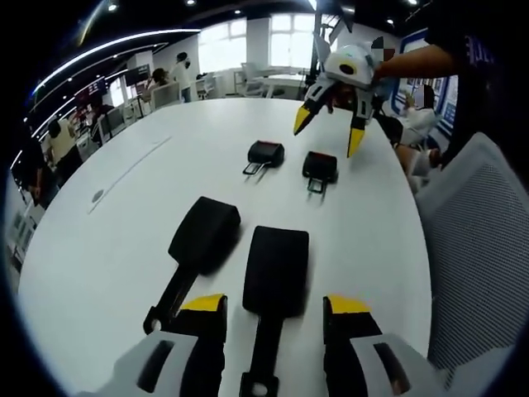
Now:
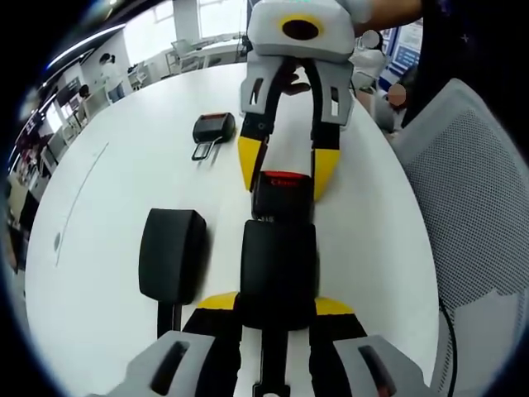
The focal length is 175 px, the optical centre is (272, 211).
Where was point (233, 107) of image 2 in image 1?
[285, 140]
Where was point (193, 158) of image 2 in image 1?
[244, 172]
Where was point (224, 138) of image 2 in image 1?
[272, 164]
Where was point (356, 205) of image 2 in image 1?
[367, 239]
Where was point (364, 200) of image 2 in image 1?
[375, 237]
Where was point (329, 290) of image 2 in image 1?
[324, 301]
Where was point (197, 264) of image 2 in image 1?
[223, 248]
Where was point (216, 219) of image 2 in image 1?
[249, 221]
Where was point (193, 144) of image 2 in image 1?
[246, 161]
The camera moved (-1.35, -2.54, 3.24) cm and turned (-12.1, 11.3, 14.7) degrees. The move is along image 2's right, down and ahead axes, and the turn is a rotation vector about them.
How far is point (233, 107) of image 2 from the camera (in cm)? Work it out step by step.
Match in image 1: (285, 140)
Lens distortion: too large to triangulate
Depth by eye ≈ 25.1 cm
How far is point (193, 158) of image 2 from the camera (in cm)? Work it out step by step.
Match in image 1: (244, 172)
Lens distortion: too large to triangulate
Depth by eye ≈ 18.5 cm
